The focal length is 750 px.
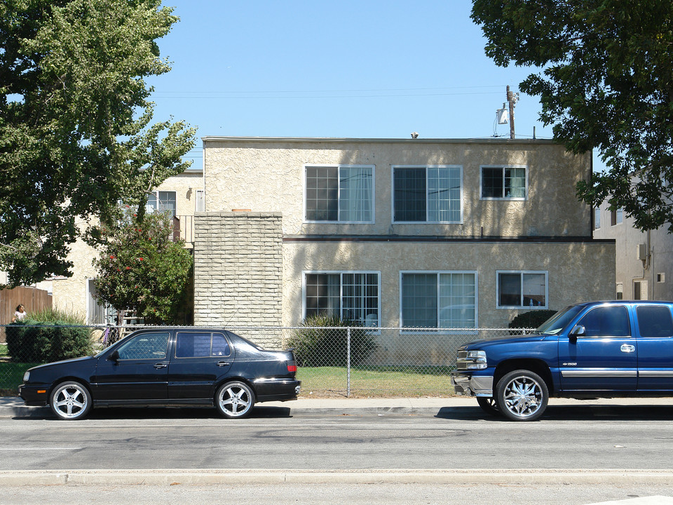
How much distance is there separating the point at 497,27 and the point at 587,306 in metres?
11.0

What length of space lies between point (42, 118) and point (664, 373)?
12.6m

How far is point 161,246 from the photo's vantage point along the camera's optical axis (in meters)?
23.1

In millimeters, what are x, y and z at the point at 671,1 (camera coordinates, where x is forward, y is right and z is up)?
(16304, 7307, 5470)

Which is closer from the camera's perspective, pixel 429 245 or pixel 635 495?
pixel 635 495

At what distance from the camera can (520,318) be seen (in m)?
19.6

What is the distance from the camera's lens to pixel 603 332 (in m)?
12.3

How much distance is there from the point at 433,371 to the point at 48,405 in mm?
9417

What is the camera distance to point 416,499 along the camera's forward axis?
6.89 metres

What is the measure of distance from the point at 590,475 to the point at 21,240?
11964 mm

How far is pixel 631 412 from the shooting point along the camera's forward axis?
13567mm

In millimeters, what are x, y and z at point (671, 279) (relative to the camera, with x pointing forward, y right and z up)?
(24760, 11120, -895)

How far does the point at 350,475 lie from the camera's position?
756 cm

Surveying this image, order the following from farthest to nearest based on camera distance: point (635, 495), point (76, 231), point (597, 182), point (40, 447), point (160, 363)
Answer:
1. point (597, 182)
2. point (76, 231)
3. point (160, 363)
4. point (40, 447)
5. point (635, 495)

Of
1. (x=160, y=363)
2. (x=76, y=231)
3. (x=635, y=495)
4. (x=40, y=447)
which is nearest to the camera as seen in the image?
(x=635, y=495)

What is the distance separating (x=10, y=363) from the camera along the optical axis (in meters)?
20.6

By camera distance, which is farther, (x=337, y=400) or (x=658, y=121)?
(x=658, y=121)

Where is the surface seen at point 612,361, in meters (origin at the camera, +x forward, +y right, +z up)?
(12.12, 4.48, -1.77)

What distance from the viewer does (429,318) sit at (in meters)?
20.7

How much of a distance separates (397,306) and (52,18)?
37.0 feet

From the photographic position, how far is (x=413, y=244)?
2069 centimetres

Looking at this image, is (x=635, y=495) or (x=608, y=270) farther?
(x=608, y=270)

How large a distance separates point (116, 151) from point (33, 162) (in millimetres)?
1593
